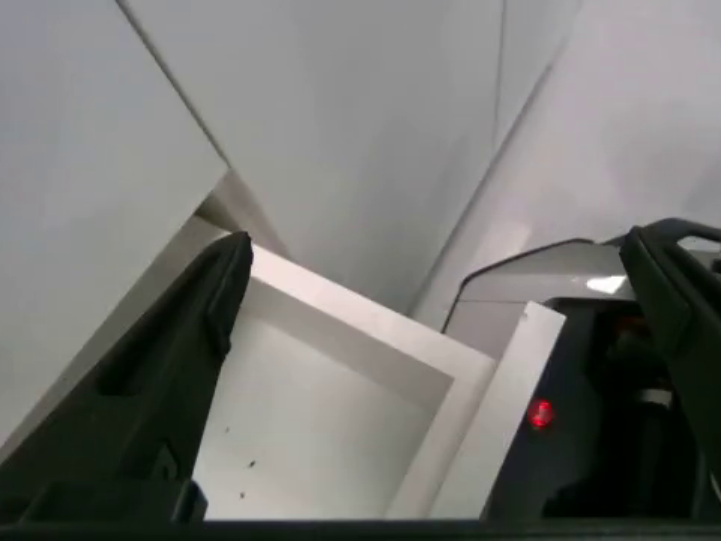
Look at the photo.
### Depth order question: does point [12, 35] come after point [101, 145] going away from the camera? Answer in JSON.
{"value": false}

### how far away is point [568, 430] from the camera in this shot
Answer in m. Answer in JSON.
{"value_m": 0.498}

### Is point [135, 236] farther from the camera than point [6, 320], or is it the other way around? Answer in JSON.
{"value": "point [135, 236]"}

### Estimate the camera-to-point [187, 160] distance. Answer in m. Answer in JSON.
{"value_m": 0.247}

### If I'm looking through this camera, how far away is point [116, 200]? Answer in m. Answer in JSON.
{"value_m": 0.223}

